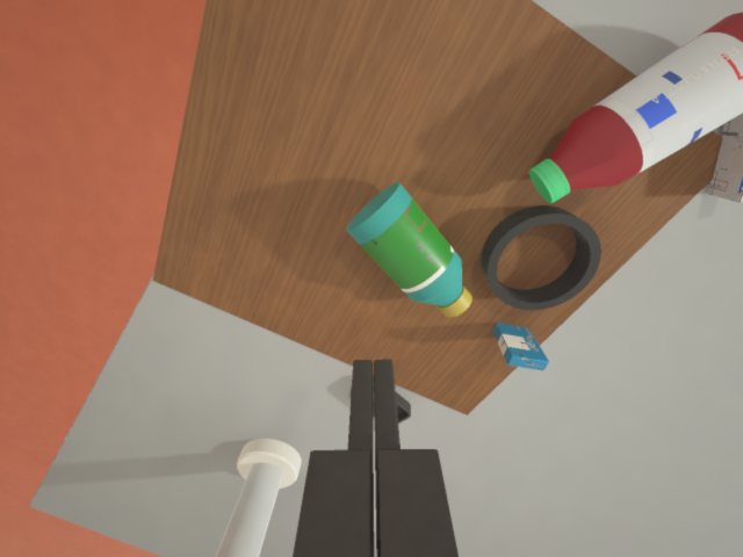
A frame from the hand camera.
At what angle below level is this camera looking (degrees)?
61°
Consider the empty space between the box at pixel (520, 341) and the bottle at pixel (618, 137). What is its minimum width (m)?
0.133 m
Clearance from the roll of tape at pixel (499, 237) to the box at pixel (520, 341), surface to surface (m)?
0.034 m
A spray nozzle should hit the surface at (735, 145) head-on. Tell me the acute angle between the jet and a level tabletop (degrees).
0°
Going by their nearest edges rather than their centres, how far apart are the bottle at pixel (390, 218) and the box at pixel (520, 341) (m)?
0.061 m
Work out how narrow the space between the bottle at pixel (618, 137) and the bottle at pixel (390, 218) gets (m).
0.078 m
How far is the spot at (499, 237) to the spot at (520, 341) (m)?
0.111 m
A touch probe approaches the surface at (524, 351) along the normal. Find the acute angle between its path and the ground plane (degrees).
0°
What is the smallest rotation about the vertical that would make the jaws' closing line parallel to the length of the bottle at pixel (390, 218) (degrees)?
49°
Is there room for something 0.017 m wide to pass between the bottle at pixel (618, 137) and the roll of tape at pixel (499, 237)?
No
